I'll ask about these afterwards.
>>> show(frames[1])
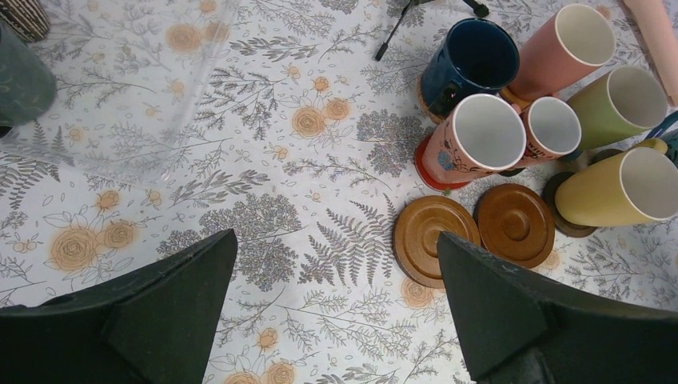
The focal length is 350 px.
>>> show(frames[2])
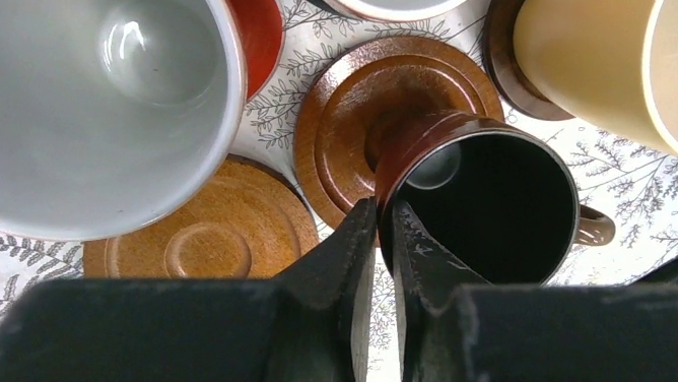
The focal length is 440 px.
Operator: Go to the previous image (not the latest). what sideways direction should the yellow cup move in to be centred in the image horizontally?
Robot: Left.
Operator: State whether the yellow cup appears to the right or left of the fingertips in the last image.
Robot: Right.
